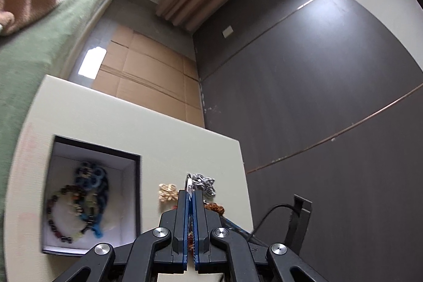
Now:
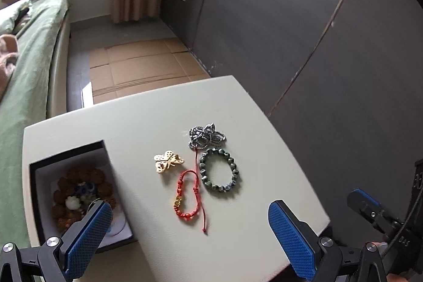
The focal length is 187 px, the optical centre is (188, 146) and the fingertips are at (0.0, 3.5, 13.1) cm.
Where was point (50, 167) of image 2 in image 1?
[72, 149]
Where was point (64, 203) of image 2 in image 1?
[65, 191]
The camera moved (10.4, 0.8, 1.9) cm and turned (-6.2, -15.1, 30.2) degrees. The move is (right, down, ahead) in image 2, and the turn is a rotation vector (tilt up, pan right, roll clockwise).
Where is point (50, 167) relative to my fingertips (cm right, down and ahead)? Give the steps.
Same point in image 1: (72, 149)
Lens distortion: too large to triangulate
Depth ≈ 18.1 cm
Right of the camera ≈ -16.8 cm
Down from the camera ≈ 2.5 cm
From the fingertips = (right, down, depth) − fingertips = (-16.8, 2.5, 18.1) − (0.0, 3.5, 13.1) = (-16.8, -1.0, 5.0) cm
Would closing now pinch that exact spot? no
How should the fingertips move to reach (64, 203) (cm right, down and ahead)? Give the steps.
Same point in image 1: (65, 191)
Lens distortion: too large to triangulate
Depth ≈ 18.4 cm
Right of the camera ≈ -15.2 cm
Down from the camera ≈ 7.0 cm
From the fingertips = (right, down, depth) − fingertips = (-15.2, 7.0, 18.4) − (0.0, 3.5, 13.1) = (-15.2, 3.5, 5.3) cm
Would closing now pinch that exact spot? no
